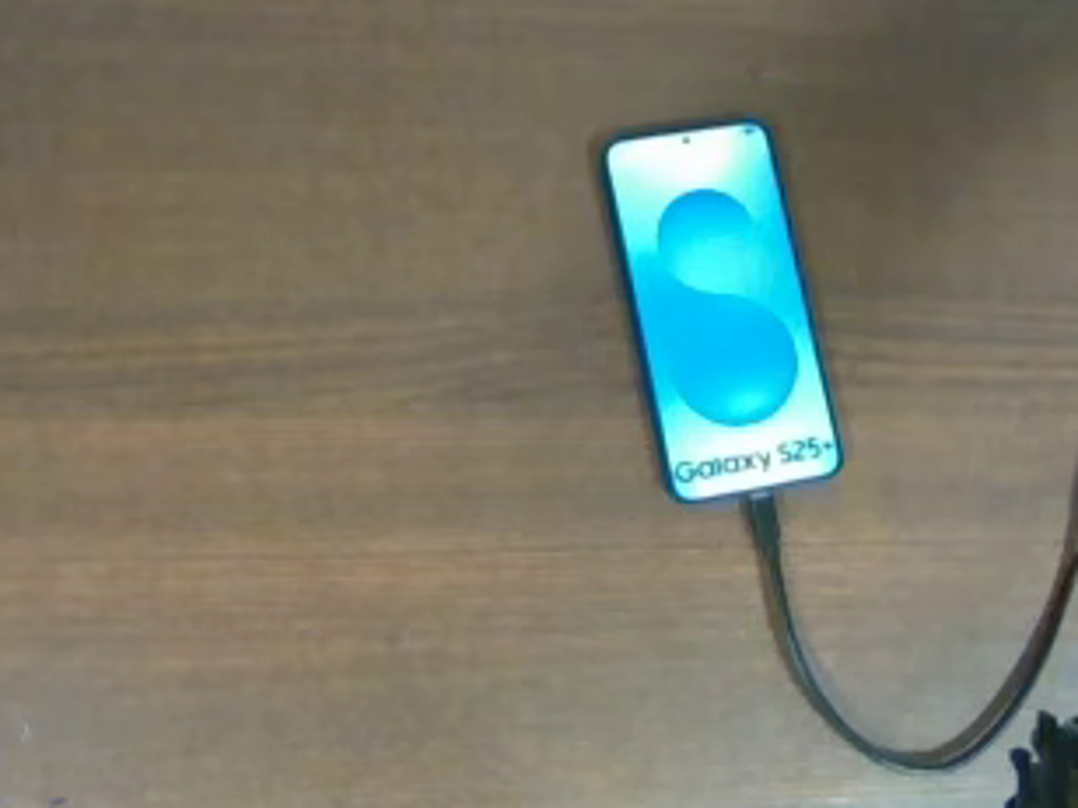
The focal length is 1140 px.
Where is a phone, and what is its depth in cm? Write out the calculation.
Location: (698, 194)
Opposite edges: (685, 126), (757, 490)
Span in the image = √((757 − 685)² + (490 − 126)²) = 371 px
Physical span ≈ 16.0 cm
Depth = focal length × physical span / span in the image = 1140 × 16.0 / 371 = 49.2 cm
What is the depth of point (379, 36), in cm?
49.5
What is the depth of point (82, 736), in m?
0.432
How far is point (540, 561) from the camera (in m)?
0.464
